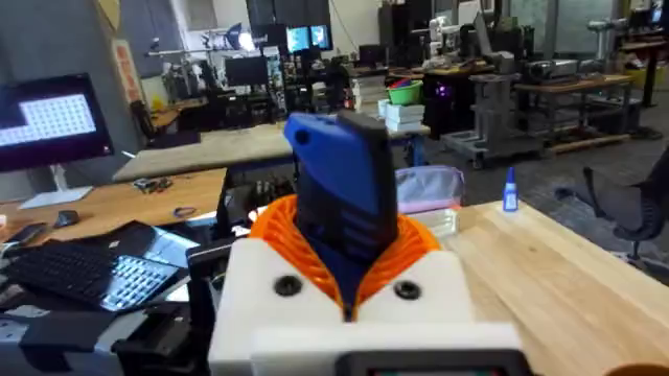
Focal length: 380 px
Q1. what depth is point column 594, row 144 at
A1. Close to 428.9 cm.

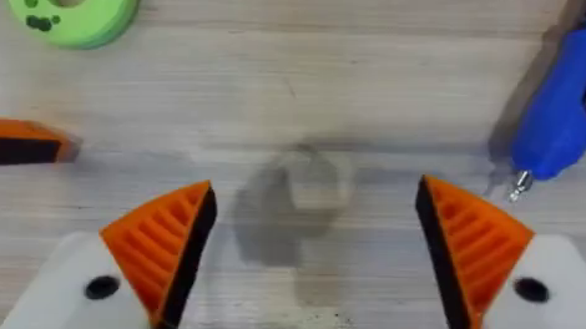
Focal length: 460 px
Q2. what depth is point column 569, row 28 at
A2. Close to 34.1 cm.

